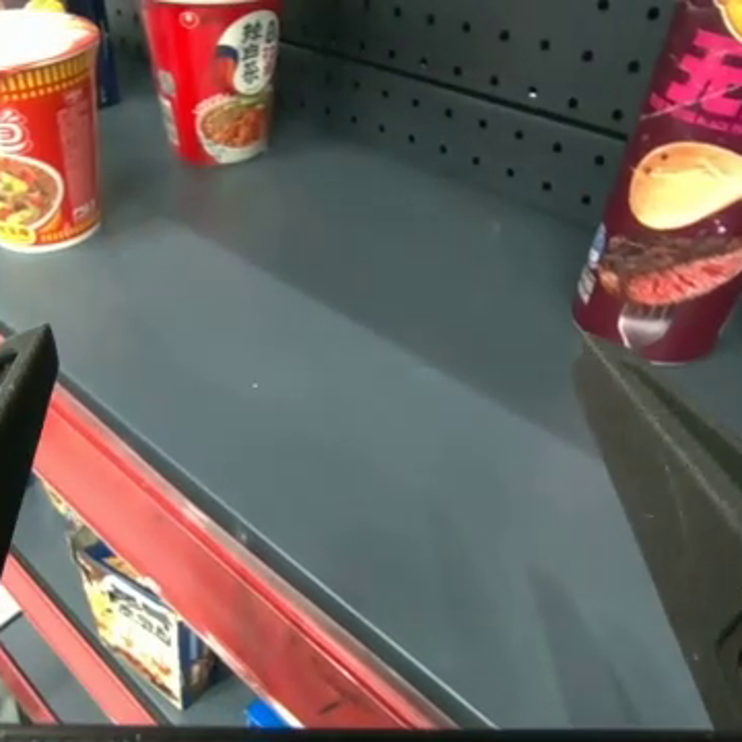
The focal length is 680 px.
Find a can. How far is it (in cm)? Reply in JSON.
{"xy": [213, 38], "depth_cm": 38.9}
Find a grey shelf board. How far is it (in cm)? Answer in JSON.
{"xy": [304, 310], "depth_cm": 33.5}
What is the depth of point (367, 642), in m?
0.211
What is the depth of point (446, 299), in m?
0.339
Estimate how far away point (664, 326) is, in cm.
29.3
